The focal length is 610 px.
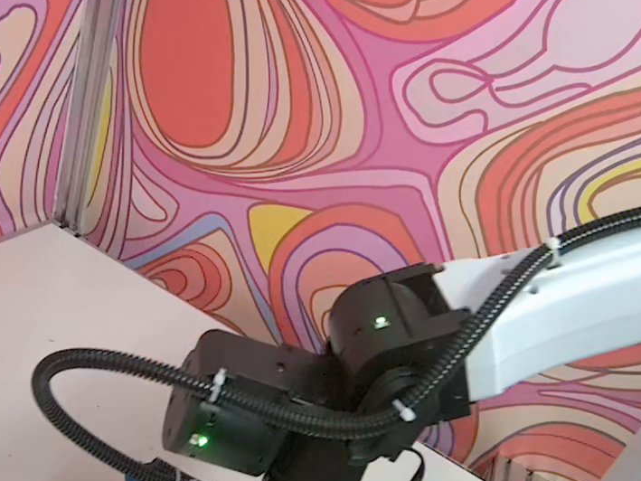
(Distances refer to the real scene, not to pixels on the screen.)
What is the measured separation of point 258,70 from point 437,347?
565mm

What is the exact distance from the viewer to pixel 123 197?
93.5 centimetres

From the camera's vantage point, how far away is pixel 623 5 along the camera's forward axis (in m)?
0.657

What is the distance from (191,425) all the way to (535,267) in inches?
8.07

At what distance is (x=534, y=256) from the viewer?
35.3 cm

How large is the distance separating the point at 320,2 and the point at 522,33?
9.04 inches

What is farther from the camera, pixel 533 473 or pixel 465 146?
pixel 533 473

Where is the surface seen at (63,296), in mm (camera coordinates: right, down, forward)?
(-339, 69, 765)

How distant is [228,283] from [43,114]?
34.7cm

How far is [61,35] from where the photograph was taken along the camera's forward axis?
81.7 centimetres

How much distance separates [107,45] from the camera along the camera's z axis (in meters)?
0.871

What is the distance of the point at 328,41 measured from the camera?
2.503 feet

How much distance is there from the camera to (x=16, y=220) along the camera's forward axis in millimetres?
869

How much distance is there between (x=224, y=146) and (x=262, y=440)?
0.571 metres

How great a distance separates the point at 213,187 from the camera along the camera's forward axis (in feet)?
2.867

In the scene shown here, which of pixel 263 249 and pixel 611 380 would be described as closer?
pixel 611 380

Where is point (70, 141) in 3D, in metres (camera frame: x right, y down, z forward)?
(-0.388, -0.140, 0.915)

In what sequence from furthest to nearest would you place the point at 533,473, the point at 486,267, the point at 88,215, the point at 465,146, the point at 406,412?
the point at 88,215, the point at 533,473, the point at 465,146, the point at 486,267, the point at 406,412

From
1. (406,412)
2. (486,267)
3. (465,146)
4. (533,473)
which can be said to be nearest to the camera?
(406,412)

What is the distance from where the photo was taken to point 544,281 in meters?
0.347

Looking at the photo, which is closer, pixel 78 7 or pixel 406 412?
pixel 406 412

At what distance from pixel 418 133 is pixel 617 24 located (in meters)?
0.216

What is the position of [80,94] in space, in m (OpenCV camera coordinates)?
(-0.358, -0.200, 0.891)
